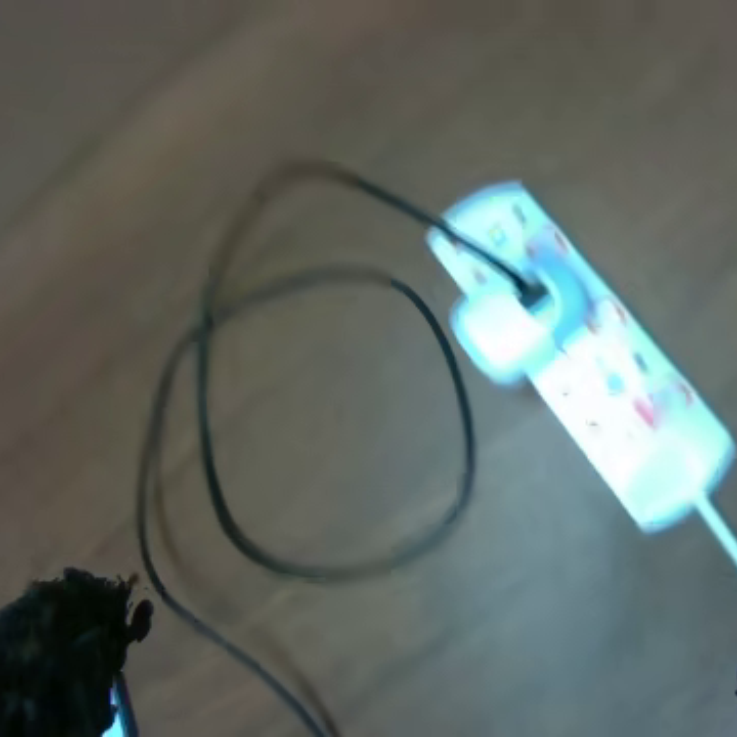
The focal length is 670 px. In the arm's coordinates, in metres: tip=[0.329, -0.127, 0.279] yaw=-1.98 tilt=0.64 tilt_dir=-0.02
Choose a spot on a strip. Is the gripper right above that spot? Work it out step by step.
Strip: pixel (604, 383)
Going straight down, the gripper lands at: (595, 506)
Gap right in the image: about 0.009 m
Gap up in the image: about 0.066 m
Image right, in the arm's axes = (cos(yaw), sin(yaw)) = (cos(-1.98), sin(-1.98)) = (-0.398, -0.917)
Image up, in the arm's axes = (-sin(yaw), cos(yaw)) = (0.917, -0.398)
Move = gap right * image right + gap up * image up = 0.009 * (-0.398, -0.917) + 0.066 * (0.917, -0.398) = (0.057, -0.035) m
New position = tip + move = (0.329, -0.127) + (0.057, -0.035) = (0.386, -0.162) m
Length of the move = sqrt(0.057^2 + (-0.035)^2) = 0.067 m
Lined up (within 0.02 m)? 0.067 >= 0.02, so no
